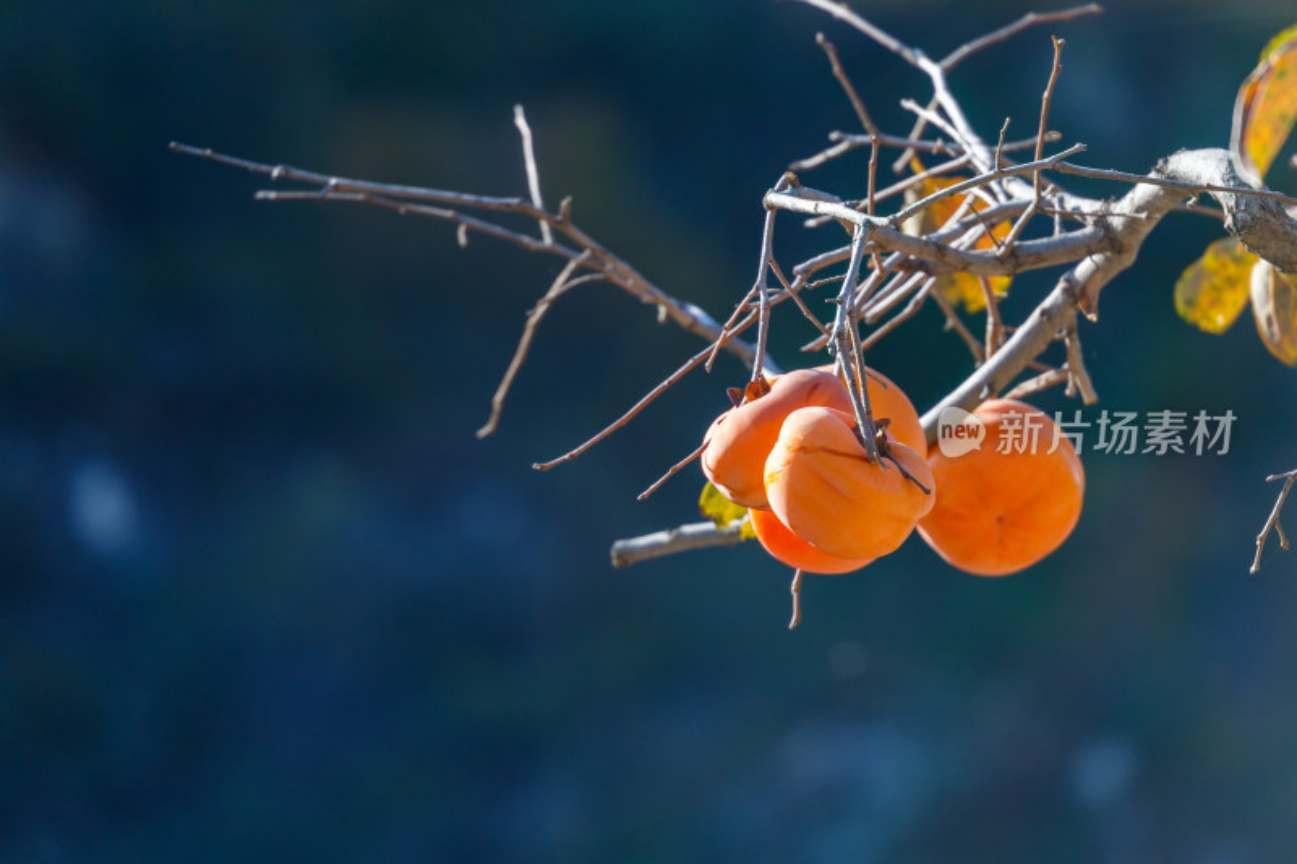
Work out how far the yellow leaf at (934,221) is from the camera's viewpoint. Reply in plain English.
The yellow leaf at (934,221) has a depth from the camera of 0.810 meters.
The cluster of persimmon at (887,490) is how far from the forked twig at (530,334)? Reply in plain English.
The direct distance between the forked twig at (530,334) and the cluster of persimmon at (887,490) works out to 0.316 meters.
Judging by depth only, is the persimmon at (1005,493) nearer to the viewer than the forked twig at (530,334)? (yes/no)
yes
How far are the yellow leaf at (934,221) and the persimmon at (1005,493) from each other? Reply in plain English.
The distance from the yellow leaf at (934,221) to the persimmon at (1005,493) is 0.176 meters.
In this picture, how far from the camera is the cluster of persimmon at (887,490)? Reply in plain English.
Looking through the camera, the cluster of persimmon at (887,490) is about 0.579 meters away.
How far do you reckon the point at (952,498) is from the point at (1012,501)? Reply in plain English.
The segment joining the point at (952,498) and the point at (1012,501) has a length of 0.023 meters.
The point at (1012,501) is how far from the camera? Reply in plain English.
Looking through the camera, the point at (1012,501) is about 0.681 meters away.
